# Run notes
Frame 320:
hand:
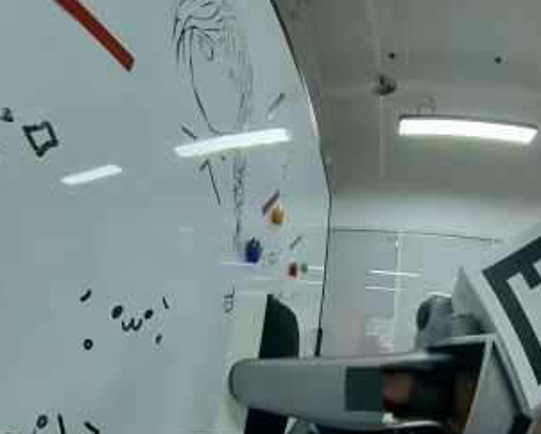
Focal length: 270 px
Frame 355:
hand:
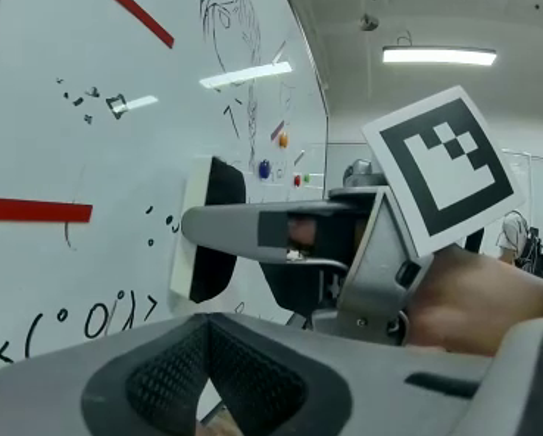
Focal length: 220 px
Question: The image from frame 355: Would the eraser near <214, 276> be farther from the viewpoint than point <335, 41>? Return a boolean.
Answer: False

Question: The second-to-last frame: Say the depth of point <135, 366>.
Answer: Roughly 12.8 cm

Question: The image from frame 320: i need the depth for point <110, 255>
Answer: Roughly 12.3 cm

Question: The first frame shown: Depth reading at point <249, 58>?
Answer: Roughly 34.9 cm

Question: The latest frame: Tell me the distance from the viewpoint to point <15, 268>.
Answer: Roughly 5.9 cm

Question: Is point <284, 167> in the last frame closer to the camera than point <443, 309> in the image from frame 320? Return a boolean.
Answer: False

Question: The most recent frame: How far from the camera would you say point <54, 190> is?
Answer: Roughly 7.6 cm

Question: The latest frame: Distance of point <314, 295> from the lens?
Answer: Roughly 17.9 cm

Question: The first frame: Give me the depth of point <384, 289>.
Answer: Roughly 298.9 cm

